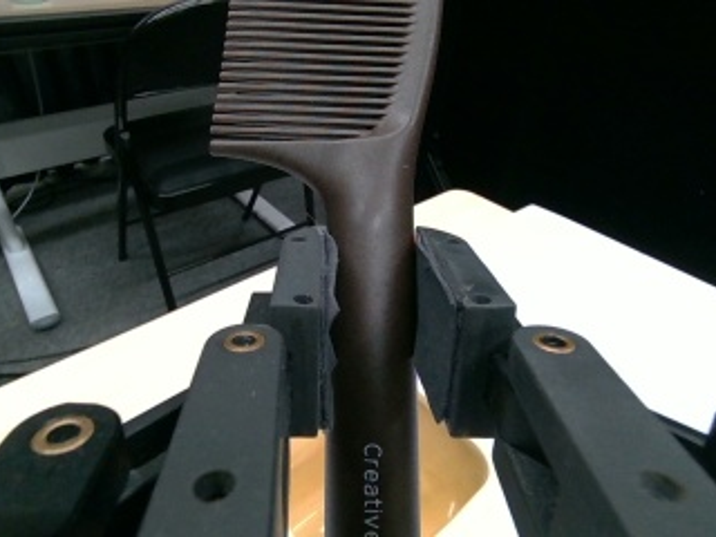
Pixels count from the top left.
What's the z-distance of the comb @ (374, 258) from the camera?
(A) 101 millimeters
(B) 462 millimeters
(C) 47 millimeters
(D) 216 millimeters
Answer: (A) 101 millimeters
Between the surface at (641, 280) and the surface at (649, 166), what's closest to the camera?
(A) the surface at (641, 280)
(B) the surface at (649, 166)
Answer: (A) the surface at (641, 280)
What depth would a depth sensor at the camera report for the surface at (654, 289)?
(A) 282 millimeters
(B) 176 millimeters
(C) 720 millimeters
(D) 450 millimeters
Answer: (D) 450 millimeters
How far does the camera sit from the surface at (529, 511)?
(A) 452 millimeters
(B) 127 millimeters
(C) 68 millimeters
(D) 240 millimeters
Answer: (C) 68 millimeters
Estimate the true distance between the comb @ (374, 258) and the surface at (529, 511).
(A) 53 millimeters
(B) 78 millimeters
(C) 114 millimeters
(D) 36 millimeters
Answer: (A) 53 millimeters
How far does the surface at (710, 350) lie from the point of view of this shot?
(A) 392 millimeters
(B) 841 millimeters
(C) 574 millimeters
Answer: (A) 392 millimeters
What's the camera depth reading for the surface at (12, 137)?
(A) 1306 millimeters
(B) 2278 millimeters
Answer: (A) 1306 millimeters
what's the real distance the surface at (641, 280) to the surface at (654, 289)
(in mm)
Answer: 14 millimeters
